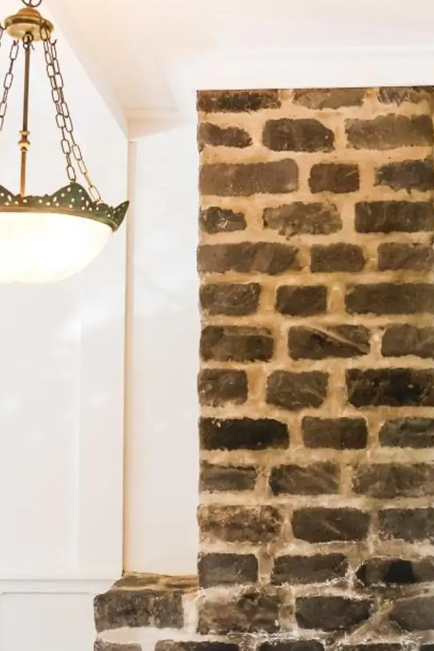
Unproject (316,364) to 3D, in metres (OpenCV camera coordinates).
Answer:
(0.34, 0.13, 3.68)

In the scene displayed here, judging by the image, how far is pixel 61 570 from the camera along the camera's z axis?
4.36 meters

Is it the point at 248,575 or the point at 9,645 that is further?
the point at 9,645

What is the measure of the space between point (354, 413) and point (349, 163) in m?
0.86

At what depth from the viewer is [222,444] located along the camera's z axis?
146 inches

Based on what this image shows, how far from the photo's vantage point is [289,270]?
12.3 feet

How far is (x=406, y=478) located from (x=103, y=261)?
1.57m

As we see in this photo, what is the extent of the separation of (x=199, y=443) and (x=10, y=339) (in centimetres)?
113

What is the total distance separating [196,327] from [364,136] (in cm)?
109

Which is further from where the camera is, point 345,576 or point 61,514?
point 61,514

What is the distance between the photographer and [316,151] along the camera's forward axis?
149 inches

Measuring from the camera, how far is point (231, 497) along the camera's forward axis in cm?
368

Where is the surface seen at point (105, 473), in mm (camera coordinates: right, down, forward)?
(-435, 584, 4370)

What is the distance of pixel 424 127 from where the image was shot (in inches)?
147

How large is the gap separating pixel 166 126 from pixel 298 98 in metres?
0.81

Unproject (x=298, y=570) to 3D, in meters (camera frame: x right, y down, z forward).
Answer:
(0.27, 0.81, 3.63)

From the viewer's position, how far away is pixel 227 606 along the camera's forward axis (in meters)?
3.65

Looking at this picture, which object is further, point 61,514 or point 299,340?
point 61,514

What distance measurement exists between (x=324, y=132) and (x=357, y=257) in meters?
0.46

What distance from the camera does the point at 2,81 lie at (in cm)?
415

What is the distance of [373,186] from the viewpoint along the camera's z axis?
374 cm
